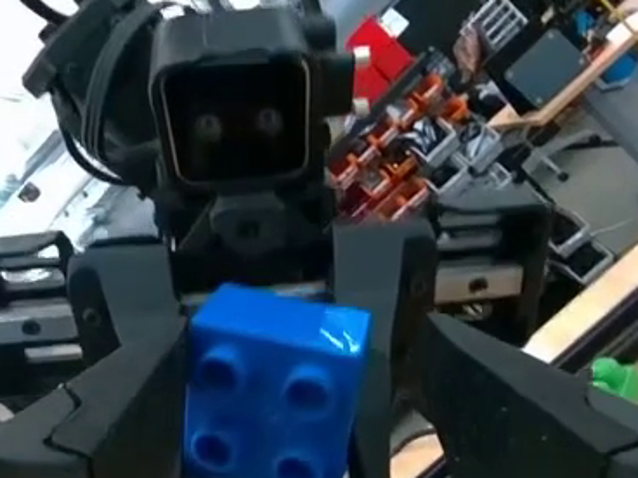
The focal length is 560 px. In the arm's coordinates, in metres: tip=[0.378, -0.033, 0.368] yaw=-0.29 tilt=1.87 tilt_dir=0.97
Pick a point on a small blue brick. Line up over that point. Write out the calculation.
Small blue brick: at (278, 352)
Spot straight below the gripper: (302, 335)
Error right in the image ≈ -0.006 m
Error up in the image ≈ -0.009 m
Image right, in the arm's axes = (cos(yaw), sin(yaw)) = (cos(-0.29), sin(-0.29)) = (0.958, -0.286)
Image up, in the arm's axes = (-sin(yaw), cos(yaw)) = (0.286, 0.958)
Move = error right × image right + error up × image up = -0.006 × (0.958, -0.286) + (-0.009) × (0.286, 0.958) = (-0.008, -0.007) m
Target = tip + move = (0.378, -0.033) + (-0.008, -0.007) = (0.370, -0.040) m
Distance to move = √((-0.008)² + (-0.007)²) = 0.011 m
Already lined up (within 0.02 m)? 0.011 < 0.02, so yes
